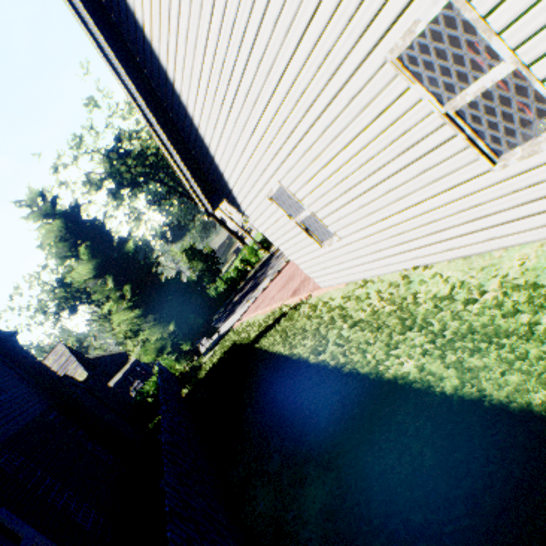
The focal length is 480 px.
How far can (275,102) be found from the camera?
22.8 feet

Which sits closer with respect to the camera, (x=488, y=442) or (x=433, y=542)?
(x=433, y=542)

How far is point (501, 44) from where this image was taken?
4.12 metres

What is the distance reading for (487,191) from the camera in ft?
18.1

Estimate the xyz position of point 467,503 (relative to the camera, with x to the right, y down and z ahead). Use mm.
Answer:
(1321, 1571, 3148)

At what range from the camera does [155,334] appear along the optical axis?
27.4m

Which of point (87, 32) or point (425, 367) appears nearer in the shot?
point (425, 367)

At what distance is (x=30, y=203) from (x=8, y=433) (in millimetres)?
20053

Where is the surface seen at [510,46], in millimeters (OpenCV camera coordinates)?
(1794, -1674, 4110)

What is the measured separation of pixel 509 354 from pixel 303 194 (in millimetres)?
5037

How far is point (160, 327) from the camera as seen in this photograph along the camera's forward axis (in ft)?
91.4

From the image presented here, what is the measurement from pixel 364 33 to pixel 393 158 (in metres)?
1.59

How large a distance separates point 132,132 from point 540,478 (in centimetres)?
4613

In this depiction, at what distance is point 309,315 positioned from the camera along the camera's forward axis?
1048 centimetres

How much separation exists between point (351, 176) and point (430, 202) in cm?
126

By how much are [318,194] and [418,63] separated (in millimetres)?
2928

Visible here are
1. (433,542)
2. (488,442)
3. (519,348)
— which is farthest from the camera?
(519,348)

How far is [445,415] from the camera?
13.2 feet

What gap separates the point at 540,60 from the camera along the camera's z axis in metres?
4.03

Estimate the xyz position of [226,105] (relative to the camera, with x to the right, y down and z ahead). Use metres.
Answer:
(-0.77, -2.57, 7.96)

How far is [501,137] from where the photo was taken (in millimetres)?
5740

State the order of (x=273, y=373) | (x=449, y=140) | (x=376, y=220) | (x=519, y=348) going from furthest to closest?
1. (x=273, y=373)
2. (x=376, y=220)
3. (x=449, y=140)
4. (x=519, y=348)

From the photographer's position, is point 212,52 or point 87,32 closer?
point 212,52
